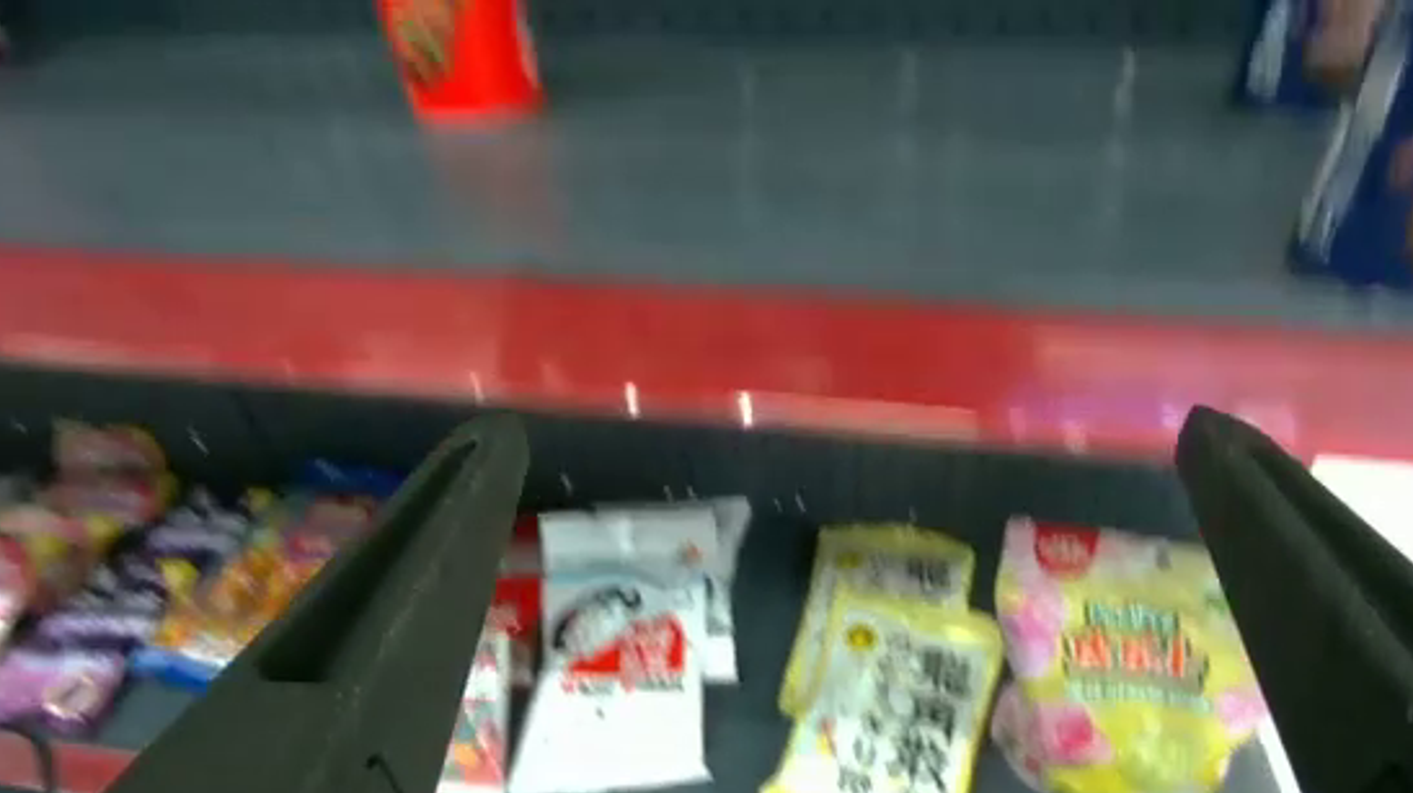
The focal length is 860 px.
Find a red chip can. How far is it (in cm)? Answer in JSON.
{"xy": [461, 40], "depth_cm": 38.3}
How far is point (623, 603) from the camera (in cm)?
65.8
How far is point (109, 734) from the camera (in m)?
0.642
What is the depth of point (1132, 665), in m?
0.523
